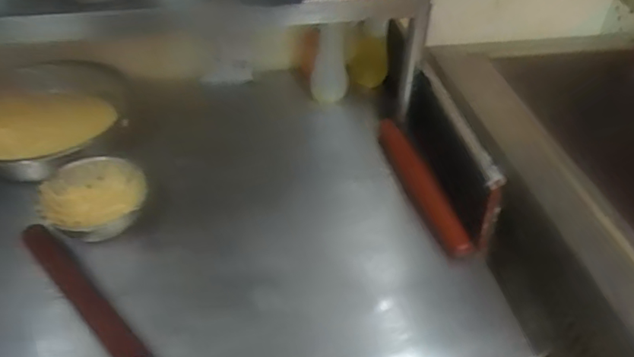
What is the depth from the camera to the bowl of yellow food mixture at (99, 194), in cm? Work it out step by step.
Edges: (37, 199), (146, 199)
Actual span parallel to the image plane ≈ 19.0 cm
Span in pixels = 146 - 37 = 109 px
Focal length ≈ 560 px
Depth = focal length * actual span / span in pixels = 560 * 19.0 / 109 = 97.6 cm
